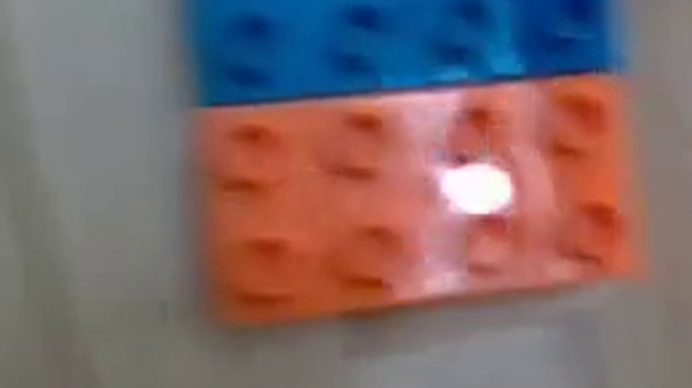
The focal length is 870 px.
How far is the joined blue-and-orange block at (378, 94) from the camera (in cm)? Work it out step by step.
True size ~ 6.2 cm
Opposite edges: (201, 110), (616, 74)
Apparent size = sqrt((616 - 201)**2 + (110 - 74)**2) = 417 px
Distance from the camera = focal length * true size / apparent size = 870 * 6.2 / 417 = 12.9 cm
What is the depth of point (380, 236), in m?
0.13
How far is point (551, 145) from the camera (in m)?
0.13
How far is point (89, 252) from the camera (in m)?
0.14
